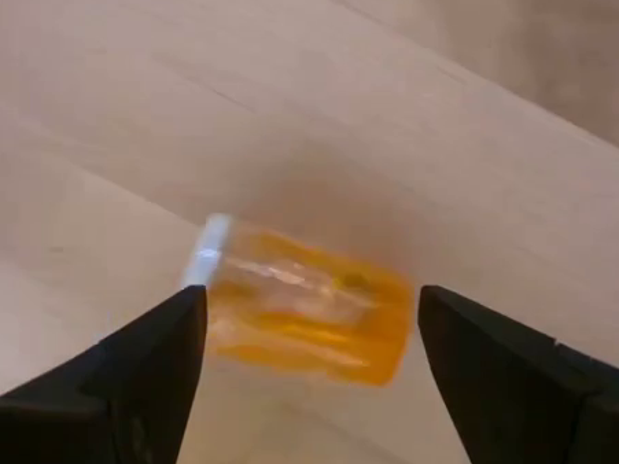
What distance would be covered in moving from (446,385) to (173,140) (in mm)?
120

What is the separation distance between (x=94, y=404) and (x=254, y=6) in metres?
0.140

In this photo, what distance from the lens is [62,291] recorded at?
0.167m

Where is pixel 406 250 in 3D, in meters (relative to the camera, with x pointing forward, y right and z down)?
(0.162, 0.034, 0.007)

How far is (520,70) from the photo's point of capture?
0.503ft

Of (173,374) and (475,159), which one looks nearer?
(173,374)

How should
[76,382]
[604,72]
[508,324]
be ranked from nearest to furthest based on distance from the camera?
[76,382] < [508,324] < [604,72]

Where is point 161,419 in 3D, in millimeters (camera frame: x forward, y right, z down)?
(75, -25, 32)

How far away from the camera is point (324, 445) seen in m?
0.173

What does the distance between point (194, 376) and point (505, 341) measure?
60 millimetres

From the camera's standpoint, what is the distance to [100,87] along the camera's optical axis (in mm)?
158

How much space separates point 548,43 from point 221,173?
11.9cm

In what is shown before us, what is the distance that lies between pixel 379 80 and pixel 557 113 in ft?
0.199

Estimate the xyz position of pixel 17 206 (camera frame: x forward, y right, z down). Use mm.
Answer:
(164, -113, -10)

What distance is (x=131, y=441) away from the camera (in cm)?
6.3

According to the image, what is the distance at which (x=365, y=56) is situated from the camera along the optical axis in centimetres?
15.4

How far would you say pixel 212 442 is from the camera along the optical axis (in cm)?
17.3

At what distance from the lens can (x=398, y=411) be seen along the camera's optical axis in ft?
0.563

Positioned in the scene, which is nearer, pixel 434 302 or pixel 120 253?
pixel 434 302

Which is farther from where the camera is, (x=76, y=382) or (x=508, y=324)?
(x=508, y=324)

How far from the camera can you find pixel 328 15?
6.01 inches

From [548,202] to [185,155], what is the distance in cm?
12.8

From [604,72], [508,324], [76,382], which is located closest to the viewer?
[76,382]
